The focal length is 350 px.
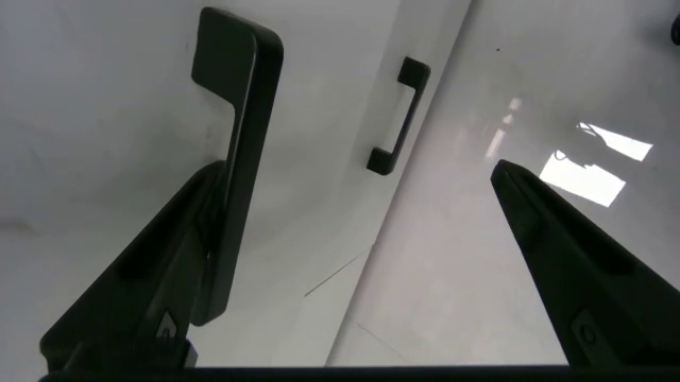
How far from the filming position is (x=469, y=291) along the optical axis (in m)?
0.488

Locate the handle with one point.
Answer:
(231,159)

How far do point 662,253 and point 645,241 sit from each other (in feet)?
0.061

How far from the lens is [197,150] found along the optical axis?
0.126 metres

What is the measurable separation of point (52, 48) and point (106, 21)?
0.013 metres

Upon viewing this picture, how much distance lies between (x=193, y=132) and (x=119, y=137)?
26 millimetres

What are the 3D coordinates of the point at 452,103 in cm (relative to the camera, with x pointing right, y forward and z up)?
(14.8, 45.3, 12.4)

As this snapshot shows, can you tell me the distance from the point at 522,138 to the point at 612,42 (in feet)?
0.413

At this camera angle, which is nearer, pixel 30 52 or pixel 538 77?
pixel 30 52

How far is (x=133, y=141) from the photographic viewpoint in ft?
0.340

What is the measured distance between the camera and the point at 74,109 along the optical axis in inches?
3.41

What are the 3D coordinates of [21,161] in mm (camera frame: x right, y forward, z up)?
(-76, 82, 9)

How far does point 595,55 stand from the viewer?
1.211ft

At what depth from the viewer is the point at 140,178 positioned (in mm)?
112

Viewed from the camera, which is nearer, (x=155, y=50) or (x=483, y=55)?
(x=155, y=50)

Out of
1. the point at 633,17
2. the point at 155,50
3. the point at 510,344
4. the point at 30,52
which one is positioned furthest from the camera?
the point at 510,344

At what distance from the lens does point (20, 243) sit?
90mm

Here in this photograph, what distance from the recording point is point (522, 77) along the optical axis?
1.337 feet
